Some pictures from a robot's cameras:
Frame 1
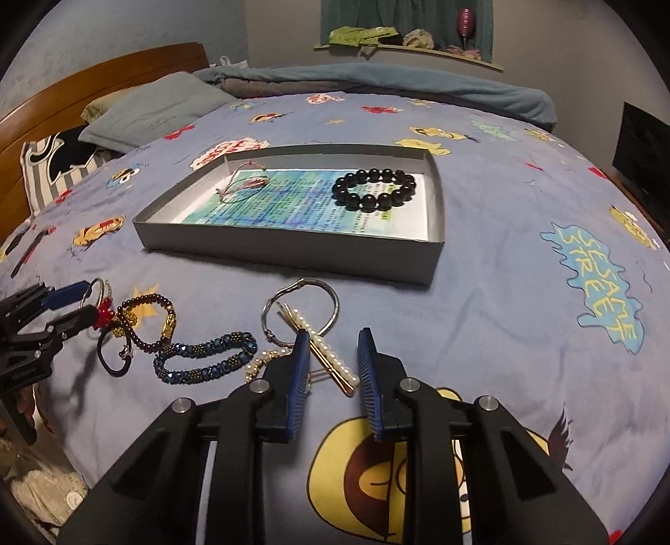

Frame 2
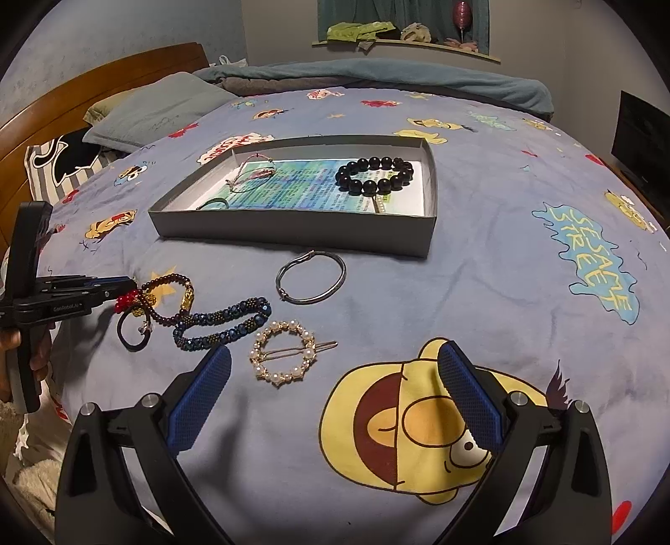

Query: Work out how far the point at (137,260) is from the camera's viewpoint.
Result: Somewhere near 22.6 cm.
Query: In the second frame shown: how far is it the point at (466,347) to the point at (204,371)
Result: It's about 13.0 cm.
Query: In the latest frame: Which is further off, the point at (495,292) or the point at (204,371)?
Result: The more distant is the point at (495,292).
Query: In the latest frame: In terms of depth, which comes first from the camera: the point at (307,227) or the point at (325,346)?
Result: The point at (325,346) is closest.
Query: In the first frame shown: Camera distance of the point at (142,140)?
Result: It's about 59.2 cm away.
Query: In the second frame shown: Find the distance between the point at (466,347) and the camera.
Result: The camera is 12.5 cm from the point at (466,347).
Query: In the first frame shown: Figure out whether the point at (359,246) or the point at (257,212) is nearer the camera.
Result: Should be the point at (359,246).
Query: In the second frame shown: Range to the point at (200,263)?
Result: That's 20.6 cm.
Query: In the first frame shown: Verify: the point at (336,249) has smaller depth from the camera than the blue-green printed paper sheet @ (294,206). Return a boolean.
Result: True
